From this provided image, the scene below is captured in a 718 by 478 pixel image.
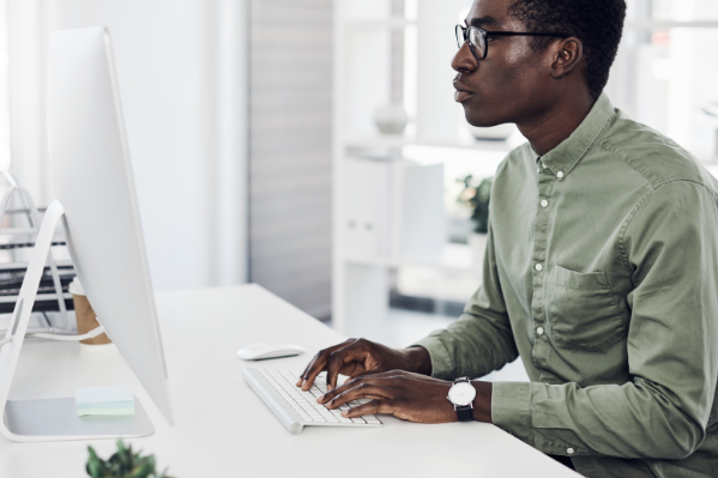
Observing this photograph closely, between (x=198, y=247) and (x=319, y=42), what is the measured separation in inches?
42.5

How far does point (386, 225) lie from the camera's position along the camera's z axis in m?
2.82

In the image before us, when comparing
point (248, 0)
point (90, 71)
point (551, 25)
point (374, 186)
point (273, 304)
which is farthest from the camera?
point (248, 0)

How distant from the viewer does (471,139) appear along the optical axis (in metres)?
2.92

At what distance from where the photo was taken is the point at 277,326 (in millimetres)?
1591

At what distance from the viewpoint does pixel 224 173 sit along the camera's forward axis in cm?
357

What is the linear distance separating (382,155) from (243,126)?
95 cm

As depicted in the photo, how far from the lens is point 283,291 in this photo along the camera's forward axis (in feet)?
12.3

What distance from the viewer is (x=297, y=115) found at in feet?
12.0

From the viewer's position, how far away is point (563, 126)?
1.34 m

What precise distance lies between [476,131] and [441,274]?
110 centimetres

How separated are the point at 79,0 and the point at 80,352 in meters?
2.08

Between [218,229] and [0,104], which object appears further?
[218,229]

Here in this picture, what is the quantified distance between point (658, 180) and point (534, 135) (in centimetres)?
25

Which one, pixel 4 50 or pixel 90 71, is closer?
pixel 90 71

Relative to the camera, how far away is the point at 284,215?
3703 mm

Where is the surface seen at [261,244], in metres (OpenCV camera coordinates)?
(-0.45, 0.03, 3.73)

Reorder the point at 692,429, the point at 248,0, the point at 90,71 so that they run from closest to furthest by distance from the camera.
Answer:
1. the point at 90,71
2. the point at 692,429
3. the point at 248,0

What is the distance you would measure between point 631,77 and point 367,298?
1270mm

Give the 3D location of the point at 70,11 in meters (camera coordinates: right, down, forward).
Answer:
(-1.11, -0.88, 3.03)

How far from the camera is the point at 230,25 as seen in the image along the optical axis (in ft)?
11.5

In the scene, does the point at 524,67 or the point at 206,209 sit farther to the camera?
the point at 206,209

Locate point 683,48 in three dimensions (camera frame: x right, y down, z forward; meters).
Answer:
(1.14, -0.67, 2.82)
